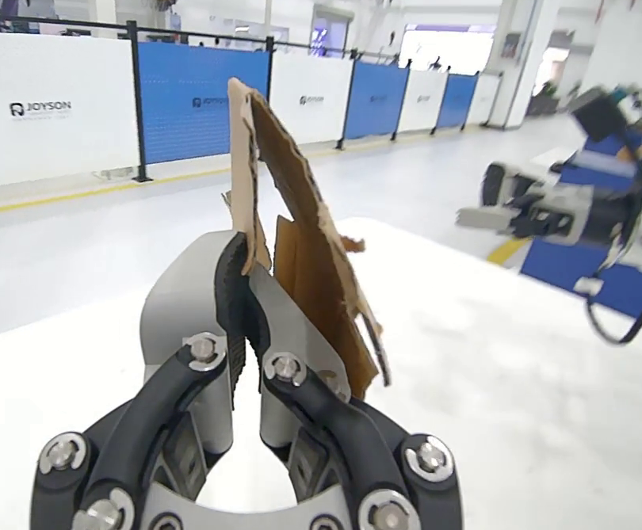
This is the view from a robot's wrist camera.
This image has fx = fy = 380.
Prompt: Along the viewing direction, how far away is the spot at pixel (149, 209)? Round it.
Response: 2.3 m

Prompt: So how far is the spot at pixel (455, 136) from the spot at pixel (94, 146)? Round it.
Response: 5.1 m

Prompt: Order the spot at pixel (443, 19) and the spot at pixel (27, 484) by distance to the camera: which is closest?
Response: The spot at pixel (27, 484)

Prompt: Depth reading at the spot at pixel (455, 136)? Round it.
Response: 6.0 m

